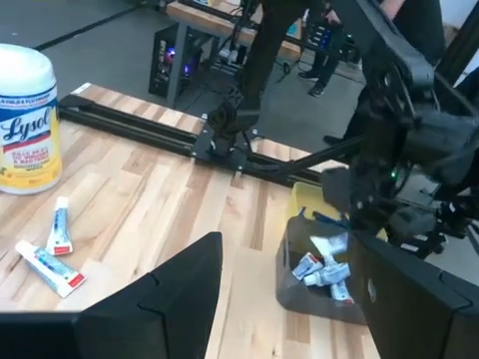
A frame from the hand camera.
Hey, is the white toothpaste tube at pixel (61, 277) within 600 mm of your fingertips right now?
Options: Yes | No
Yes
